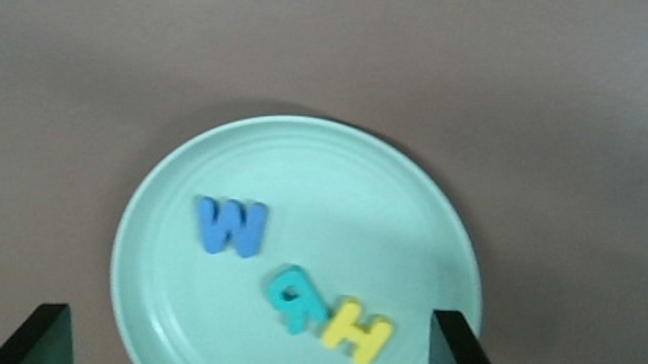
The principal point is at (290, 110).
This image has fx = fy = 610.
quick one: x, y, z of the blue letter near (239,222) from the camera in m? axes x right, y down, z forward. [-0.029, 0.063, 0.341]
